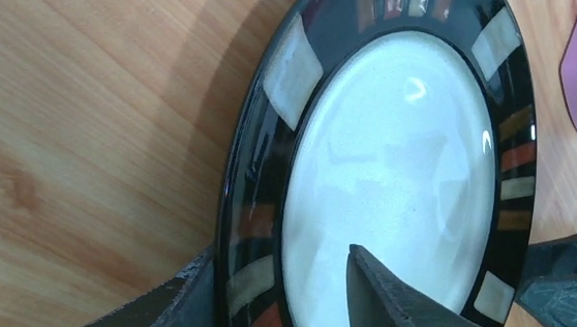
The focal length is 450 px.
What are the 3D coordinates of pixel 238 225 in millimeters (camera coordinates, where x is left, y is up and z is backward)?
(15, -19, -134)

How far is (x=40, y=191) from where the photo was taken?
0.374 feet

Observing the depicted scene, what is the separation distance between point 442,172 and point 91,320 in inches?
6.78

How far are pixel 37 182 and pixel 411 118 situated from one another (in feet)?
0.495

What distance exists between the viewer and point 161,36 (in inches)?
5.26

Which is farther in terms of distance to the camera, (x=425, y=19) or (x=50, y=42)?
(x=425, y=19)

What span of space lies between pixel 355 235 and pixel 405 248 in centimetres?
3.8

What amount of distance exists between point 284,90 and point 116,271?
7.5 centimetres

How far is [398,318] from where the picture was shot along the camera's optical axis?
0.085 metres

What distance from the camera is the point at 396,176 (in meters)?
0.201

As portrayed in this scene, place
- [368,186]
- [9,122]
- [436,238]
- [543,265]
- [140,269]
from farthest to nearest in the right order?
1. [543,265]
2. [436,238]
3. [368,186]
4. [140,269]
5. [9,122]

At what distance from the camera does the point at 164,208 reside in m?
0.137

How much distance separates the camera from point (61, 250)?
0.386ft

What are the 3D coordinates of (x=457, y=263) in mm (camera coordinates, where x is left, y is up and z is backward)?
(-92, -55, -240)

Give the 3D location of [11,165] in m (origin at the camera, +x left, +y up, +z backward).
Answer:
(0.068, -0.001, -0.109)

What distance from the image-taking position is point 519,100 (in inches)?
9.63

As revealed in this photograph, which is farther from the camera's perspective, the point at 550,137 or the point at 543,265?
the point at 550,137

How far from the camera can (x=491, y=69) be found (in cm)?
22.8

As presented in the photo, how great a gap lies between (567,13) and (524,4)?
0.080 meters

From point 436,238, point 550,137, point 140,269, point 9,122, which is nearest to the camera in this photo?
point 9,122

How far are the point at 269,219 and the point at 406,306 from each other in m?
0.065

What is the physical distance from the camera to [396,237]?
0.673 ft

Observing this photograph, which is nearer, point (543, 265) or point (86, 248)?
point (86, 248)
